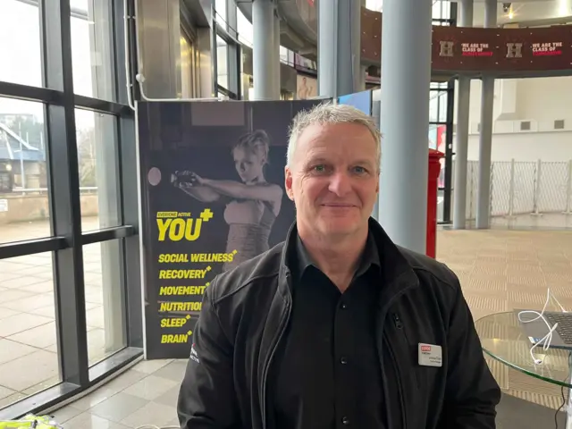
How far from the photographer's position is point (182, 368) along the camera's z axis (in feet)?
11.5

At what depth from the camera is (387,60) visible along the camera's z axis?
2641mm

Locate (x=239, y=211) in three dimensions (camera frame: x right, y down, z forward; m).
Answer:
(-0.32, -0.02, 3.11)

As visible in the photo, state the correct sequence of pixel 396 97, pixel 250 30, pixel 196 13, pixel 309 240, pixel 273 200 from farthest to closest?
pixel 250 30
pixel 196 13
pixel 273 200
pixel 396 97
pixel 309 240

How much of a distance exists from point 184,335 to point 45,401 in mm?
949

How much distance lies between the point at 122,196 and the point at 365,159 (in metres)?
2.96

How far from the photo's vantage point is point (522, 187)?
41.7 ft

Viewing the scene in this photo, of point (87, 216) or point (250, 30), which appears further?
point (250, 30)

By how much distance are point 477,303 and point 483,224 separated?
6467 mm

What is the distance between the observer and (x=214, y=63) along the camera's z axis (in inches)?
193

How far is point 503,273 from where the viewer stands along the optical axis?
6.32 m

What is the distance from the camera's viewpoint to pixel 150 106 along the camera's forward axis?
305cm

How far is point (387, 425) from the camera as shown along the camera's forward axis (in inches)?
42.0

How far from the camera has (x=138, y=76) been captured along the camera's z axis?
3.29 metres

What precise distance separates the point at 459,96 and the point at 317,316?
10.5 m

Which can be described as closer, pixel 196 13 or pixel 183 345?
pixel 183 345

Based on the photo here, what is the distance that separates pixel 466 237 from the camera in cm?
952

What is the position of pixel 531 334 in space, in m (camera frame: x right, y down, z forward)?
(1.00, 0.49, 1.82)

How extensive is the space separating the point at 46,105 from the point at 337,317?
8.66 feet

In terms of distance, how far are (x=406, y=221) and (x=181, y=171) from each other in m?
1.54

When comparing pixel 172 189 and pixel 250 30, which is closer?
pixel 172 189

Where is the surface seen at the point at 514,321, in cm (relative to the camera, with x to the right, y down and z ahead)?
(108, 50, 211)

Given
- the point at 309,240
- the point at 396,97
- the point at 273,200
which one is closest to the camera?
the point at 309,240
